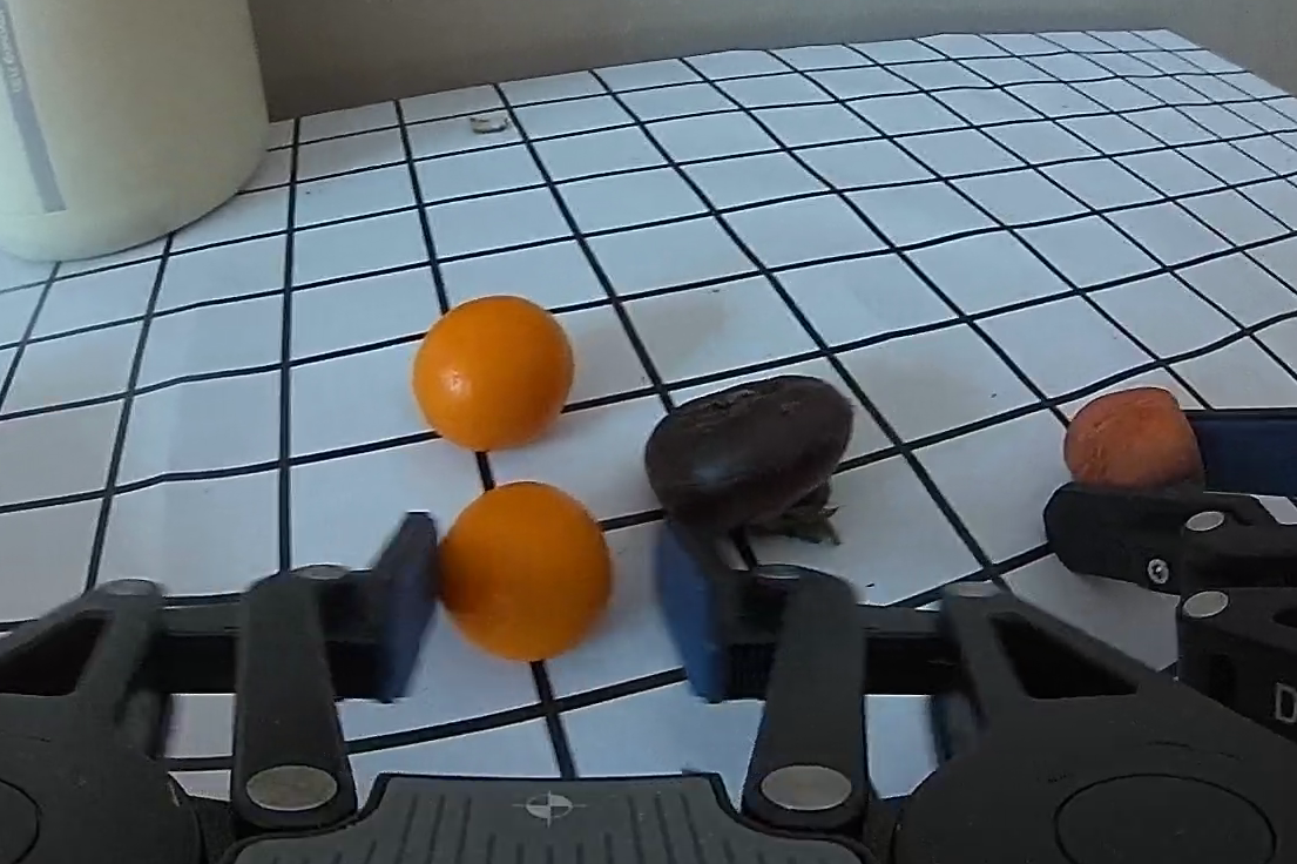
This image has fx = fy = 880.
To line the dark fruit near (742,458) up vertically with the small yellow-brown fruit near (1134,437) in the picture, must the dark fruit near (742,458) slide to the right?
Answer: Yes.
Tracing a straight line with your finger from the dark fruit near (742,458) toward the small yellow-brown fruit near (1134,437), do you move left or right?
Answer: Right.
